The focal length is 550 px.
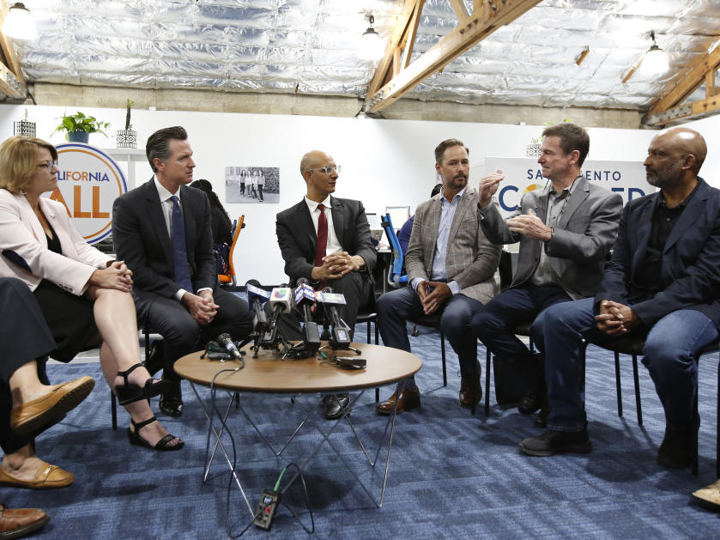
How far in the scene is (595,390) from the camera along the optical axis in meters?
3.20

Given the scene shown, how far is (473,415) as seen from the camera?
107 inches

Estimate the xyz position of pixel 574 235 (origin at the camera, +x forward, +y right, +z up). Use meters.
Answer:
(2.39, 0.92, 0.15)

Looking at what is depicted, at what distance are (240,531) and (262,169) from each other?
7.34 meters

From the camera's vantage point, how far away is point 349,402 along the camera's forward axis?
101 inches

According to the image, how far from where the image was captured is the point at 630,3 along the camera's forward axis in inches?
285

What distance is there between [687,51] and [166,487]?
9585 millimetres

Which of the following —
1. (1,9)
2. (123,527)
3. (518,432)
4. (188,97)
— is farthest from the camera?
(188,97)

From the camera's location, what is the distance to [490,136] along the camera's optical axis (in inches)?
364

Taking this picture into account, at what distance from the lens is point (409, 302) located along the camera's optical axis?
9.24 feet

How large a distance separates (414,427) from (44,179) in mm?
1904

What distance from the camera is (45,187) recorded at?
225 centimetres

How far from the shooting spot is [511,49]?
8.00 meters

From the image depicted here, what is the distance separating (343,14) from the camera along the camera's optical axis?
23.8 ft

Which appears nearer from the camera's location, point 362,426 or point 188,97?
point 362,426

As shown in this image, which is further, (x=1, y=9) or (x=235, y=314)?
(x=1, y=9)

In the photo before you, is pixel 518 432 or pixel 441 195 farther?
pixel 441 195

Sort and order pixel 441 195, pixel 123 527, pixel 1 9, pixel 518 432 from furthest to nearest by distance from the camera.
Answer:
pixel 1 9 → pixel 441 195 → pixel 518 432 → pixel 123 527

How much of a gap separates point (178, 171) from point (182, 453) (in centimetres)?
132

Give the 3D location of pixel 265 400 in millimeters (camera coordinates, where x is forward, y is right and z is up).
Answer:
(2978, -512, -707)

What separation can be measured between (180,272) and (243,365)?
3.66ft

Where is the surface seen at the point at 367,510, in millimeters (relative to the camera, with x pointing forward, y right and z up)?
(1704, 23, -741)

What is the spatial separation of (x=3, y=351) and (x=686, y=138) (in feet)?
8.33
